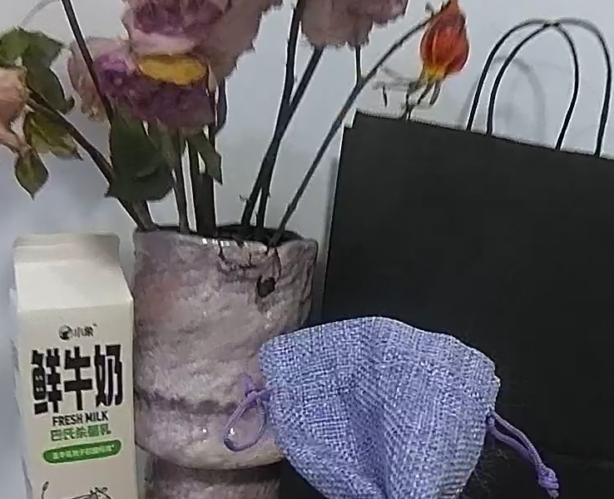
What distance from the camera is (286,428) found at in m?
0.168

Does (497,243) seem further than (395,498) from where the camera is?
Yes

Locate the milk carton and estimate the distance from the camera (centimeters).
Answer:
(74,408), 34.8 centimeters

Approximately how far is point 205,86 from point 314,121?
188 millimetres

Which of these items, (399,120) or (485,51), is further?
(485,51)

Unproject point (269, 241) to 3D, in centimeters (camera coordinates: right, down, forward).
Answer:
(-2.2, -0.5, 37.6)

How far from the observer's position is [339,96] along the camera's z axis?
0.475 m

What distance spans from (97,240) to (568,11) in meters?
0.398

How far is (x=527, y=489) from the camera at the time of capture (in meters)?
0.371

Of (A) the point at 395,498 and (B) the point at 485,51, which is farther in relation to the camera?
(B) the point at 485,51

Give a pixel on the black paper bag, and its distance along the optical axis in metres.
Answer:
[523,323], 0.368 metres

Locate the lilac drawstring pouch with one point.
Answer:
[382, 403]

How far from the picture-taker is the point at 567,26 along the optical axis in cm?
45.6

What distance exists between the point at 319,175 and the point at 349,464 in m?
0.343

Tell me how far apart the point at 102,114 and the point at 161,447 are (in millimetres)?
215

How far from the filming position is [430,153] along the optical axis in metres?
0.373

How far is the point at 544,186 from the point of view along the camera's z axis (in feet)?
1.194

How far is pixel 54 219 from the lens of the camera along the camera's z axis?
50.9 centimetres

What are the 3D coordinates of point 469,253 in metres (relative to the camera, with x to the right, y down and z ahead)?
(0.099, 0.001, 0.372)

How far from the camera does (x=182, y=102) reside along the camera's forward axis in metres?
0.301
